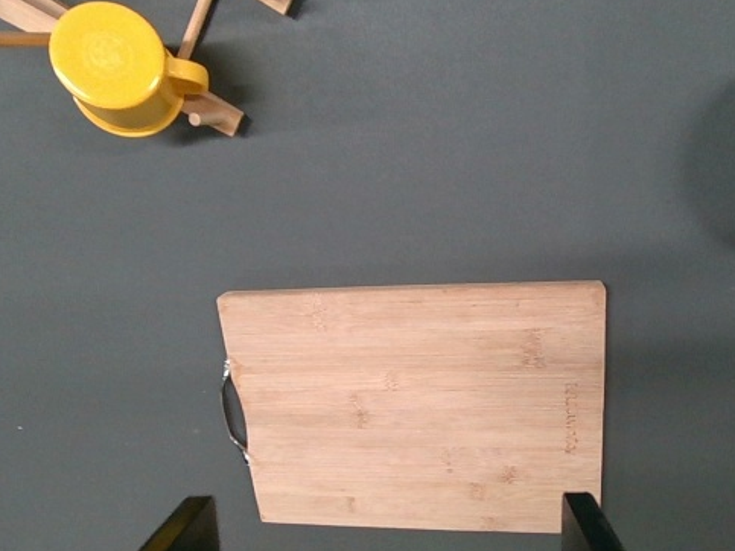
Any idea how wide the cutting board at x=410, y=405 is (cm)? 32.4 centimetres
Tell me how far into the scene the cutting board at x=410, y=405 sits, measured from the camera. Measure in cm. 52.3 centimetres
